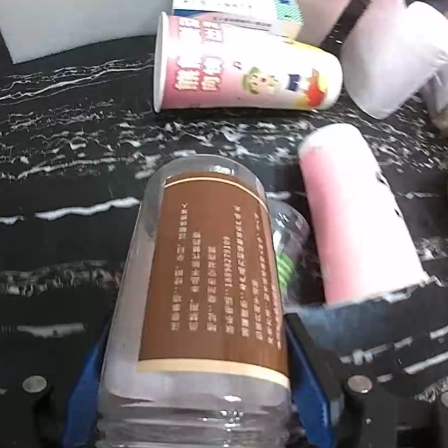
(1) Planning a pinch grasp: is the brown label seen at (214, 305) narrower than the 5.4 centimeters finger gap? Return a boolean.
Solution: True
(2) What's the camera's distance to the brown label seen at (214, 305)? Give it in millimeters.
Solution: About 89 millimeters.
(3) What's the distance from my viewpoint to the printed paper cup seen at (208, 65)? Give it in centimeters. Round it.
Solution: Close to 23 centimeters.
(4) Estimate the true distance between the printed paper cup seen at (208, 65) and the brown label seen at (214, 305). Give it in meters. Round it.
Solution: About 0.20 meters.
